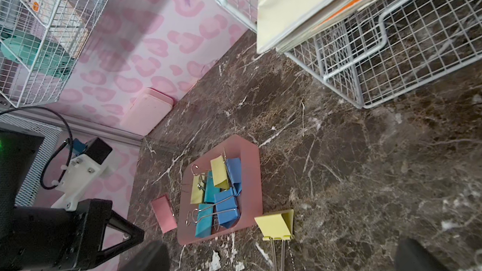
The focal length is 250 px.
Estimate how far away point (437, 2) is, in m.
0.27
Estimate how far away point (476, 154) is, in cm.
20.9
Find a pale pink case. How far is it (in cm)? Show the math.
Pixel: (151, 106)
Opposite edges: (133, 103), (158, 122)
Size in pixels = √((158 - 133)² + (122 - 103)²) = 31 px
Real size ≈ 9.3 cm
Depth = focal length × real size / size in pixels = 250 × 9.3 / 31 = 75.0 cm
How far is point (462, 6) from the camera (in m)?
0.25
